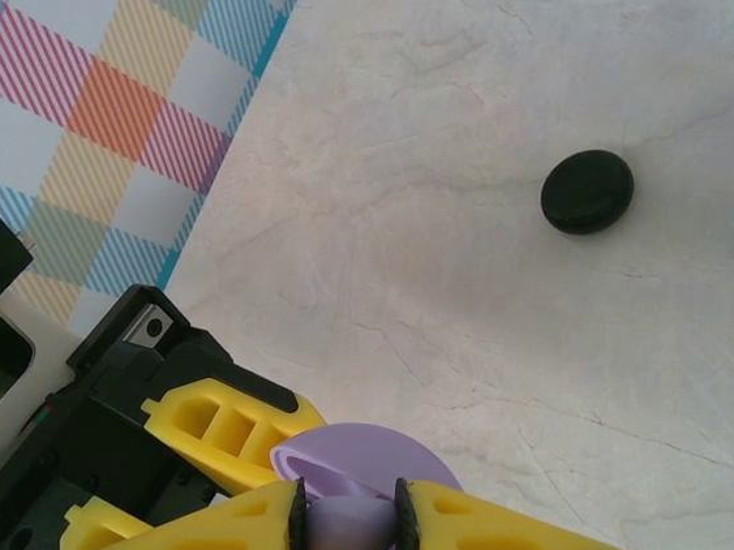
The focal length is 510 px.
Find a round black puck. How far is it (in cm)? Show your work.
Position in the image: (587, 192)
Endpoints: (559, 164), (615, 220)
Apparent span = √((615 − 559)² + (220 − 164)²) = 79 px
Real span ≈ 4.6 cm
Depth = focal length × real span / apparent span = 510 × 4.6 / 79 = 29.7 cm
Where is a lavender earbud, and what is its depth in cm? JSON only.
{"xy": [352, 527], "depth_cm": 8.5}
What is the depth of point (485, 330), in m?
0.33
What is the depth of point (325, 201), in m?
0.47
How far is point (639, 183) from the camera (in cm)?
28.3
